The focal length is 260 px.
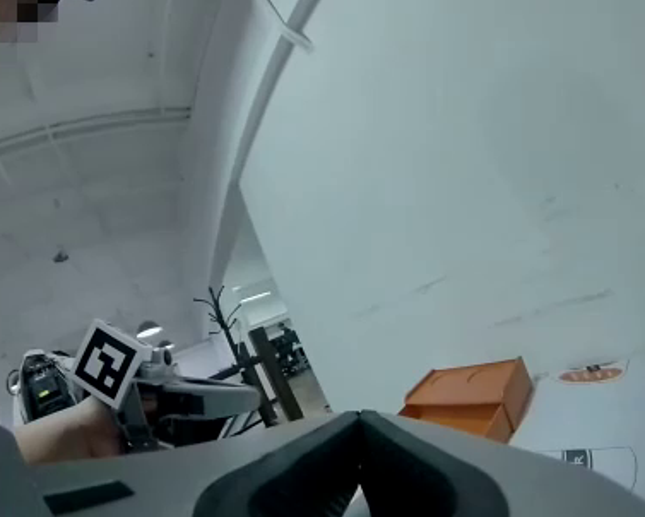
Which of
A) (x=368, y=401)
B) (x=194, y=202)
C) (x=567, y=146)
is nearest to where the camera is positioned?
(x=567, y=146)

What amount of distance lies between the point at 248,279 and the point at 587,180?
5051mm

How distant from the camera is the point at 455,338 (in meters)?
0.611

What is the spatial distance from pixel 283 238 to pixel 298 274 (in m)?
0.203

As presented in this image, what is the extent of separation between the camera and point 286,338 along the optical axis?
4.957 metres

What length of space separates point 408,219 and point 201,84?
218.1cm

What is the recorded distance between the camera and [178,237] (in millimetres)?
4641

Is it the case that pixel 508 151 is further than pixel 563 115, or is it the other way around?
pixel 508 151

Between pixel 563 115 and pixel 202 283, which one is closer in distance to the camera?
pixel 563 115

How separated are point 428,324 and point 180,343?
6860mm

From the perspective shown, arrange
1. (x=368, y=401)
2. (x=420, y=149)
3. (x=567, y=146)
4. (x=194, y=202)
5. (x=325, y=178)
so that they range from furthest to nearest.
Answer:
1. (x=194, y=202)
2. (x=368, y=401)
3. (x=325, y=178)
4. (x=420, y=149)
5. (x=567, y=146)

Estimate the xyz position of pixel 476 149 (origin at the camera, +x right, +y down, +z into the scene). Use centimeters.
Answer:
(32.2, -24.2, 48.0)

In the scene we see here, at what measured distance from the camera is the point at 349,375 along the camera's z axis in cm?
110.2

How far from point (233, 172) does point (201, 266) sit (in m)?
2.274

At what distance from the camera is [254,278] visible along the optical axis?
498.8cm

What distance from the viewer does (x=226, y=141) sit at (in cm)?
157.2

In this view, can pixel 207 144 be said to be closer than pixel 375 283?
No

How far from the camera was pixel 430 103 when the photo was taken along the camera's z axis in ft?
1.782

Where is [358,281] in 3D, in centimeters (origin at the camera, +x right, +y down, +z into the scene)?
(12.6, 8.1, 90.3)

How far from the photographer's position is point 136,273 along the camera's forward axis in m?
5.038

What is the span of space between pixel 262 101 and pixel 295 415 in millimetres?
2589

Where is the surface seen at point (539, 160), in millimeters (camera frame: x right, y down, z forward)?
(402, -200, 378)

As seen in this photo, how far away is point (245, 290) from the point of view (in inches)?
198.16
